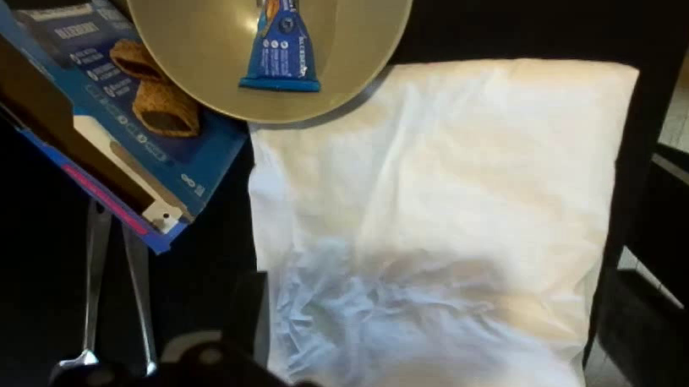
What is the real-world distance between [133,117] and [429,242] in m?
0.23

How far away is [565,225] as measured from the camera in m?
0.44

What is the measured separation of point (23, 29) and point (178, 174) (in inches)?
3.83

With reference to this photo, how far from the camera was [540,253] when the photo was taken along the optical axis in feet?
1.47

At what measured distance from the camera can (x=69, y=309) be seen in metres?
0.49

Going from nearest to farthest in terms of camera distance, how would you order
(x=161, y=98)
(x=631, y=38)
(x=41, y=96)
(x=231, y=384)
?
(x=231, y=384) < (x=41, y=96) < (x=161, y=98) < (x=631, y=38)

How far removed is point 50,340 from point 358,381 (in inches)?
10.11

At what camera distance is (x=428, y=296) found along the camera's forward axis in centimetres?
46.3

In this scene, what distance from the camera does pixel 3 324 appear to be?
498 mm

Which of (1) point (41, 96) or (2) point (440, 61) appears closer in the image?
(1) point (41, 96)

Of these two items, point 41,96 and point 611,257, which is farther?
point 611,257

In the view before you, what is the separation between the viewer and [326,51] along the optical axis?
401mm

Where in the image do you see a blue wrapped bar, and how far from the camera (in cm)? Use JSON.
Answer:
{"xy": [282, 42], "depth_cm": 37.9}

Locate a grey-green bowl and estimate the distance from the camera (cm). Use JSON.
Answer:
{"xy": [182, 5], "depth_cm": 38.5}

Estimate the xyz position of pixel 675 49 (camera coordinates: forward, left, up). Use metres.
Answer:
(0.415, -0.215, 0.094)

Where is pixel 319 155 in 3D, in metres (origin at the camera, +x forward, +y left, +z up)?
(0.423, 0.017, 0.026)

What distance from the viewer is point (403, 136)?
16.90 inches

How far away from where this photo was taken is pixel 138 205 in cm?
29.9

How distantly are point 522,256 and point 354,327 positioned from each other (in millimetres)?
134
